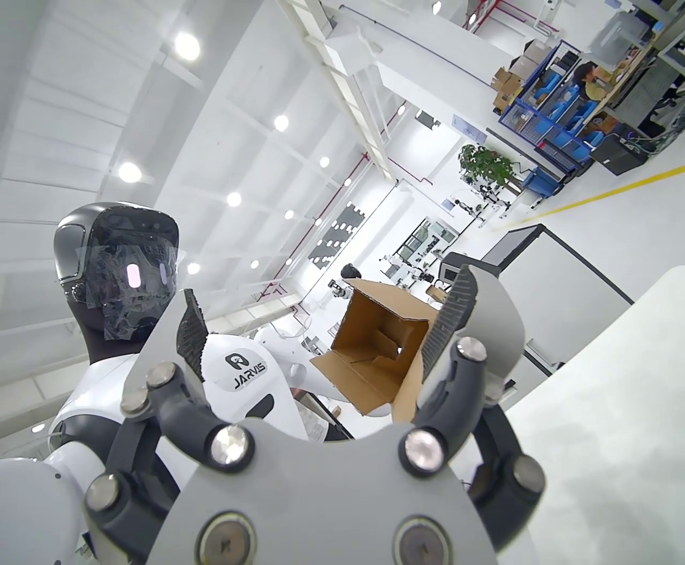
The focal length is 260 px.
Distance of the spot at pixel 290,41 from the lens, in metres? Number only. 3.71
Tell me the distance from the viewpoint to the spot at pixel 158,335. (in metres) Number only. 0.09
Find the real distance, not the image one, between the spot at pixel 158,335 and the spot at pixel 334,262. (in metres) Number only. 7.36
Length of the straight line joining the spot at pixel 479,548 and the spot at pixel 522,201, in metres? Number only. 6.34
